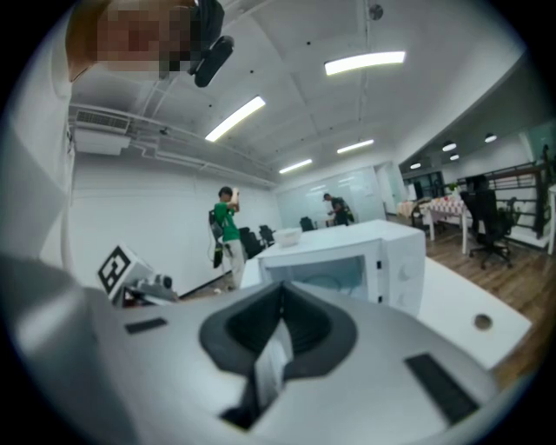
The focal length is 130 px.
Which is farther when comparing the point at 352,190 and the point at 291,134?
the point at 352,190

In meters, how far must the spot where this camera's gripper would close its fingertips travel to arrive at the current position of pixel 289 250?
0.276

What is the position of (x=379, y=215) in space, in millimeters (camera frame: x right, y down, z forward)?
(3747, -133, 4349)

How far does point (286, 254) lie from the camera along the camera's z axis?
1.160 ft

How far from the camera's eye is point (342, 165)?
4906 mm

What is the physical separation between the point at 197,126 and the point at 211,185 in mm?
1614

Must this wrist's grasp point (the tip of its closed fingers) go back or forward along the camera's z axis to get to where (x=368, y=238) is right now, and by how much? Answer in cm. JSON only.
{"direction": "forward", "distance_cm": 18.3}

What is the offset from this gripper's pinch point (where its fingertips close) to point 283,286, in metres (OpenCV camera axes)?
(0.009, 0.001, -0.007)

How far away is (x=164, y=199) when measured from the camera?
225.8 centimetres

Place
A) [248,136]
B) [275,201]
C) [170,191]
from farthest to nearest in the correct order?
1. [275,201]
2. [248,136]
3. [170,191]

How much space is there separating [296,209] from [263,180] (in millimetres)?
1937

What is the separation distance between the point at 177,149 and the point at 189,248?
230.5cm

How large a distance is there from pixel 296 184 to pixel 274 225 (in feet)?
6.945

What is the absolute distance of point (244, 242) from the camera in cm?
309.0

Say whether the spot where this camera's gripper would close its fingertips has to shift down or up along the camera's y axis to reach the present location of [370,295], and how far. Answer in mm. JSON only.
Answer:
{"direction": "down", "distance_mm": 152}

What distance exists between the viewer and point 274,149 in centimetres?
478.7

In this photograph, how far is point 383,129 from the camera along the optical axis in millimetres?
3465

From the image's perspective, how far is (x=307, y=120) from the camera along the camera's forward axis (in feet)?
11.071

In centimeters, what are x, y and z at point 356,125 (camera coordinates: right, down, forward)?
(254.3, -318.4, 351.6)

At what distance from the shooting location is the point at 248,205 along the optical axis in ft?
15.138

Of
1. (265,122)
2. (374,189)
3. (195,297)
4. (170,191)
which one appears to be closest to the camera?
(195,297)

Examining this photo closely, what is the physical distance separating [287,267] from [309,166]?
18.856ft

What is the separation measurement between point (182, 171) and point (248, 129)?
7.010ft

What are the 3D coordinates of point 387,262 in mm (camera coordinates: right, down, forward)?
(238, 98, 241)

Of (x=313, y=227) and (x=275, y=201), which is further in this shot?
(x=275, y=201)

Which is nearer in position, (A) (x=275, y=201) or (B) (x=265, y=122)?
(B) (x=265, y=122)

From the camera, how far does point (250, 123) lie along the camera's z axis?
308.6cm
